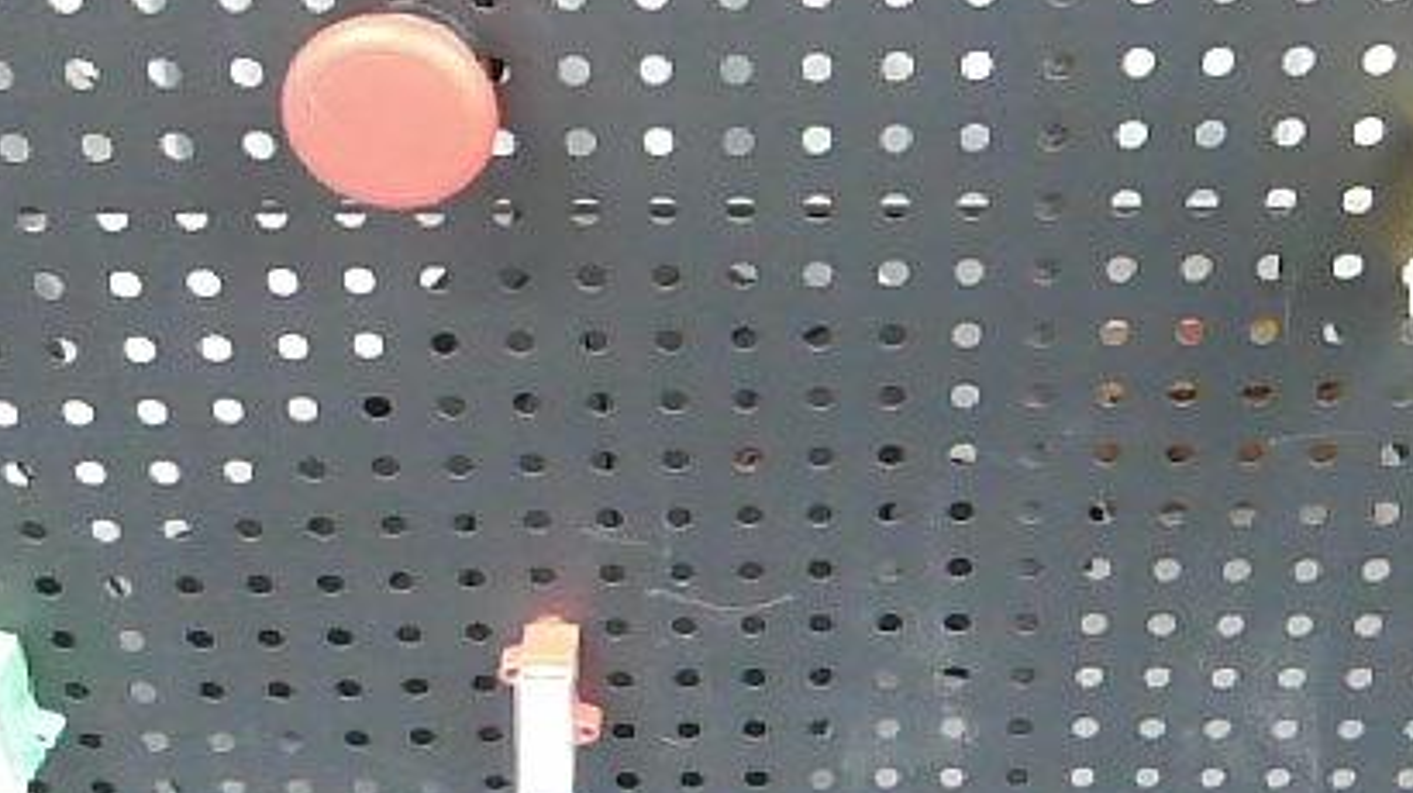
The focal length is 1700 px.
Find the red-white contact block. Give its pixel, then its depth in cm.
(553, 718), 38.3 cm
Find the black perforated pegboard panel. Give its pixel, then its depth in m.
(566, 177), 0.342 m
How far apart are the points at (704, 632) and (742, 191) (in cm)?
11.5
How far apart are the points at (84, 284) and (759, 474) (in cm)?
14.8
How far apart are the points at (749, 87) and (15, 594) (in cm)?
21.1
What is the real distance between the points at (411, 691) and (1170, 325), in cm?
19.8
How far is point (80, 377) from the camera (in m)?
0.362
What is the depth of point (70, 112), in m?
0.335
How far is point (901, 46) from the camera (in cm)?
33.1
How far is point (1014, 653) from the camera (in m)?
0.400
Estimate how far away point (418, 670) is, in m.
0.399
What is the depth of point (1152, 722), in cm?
40.9
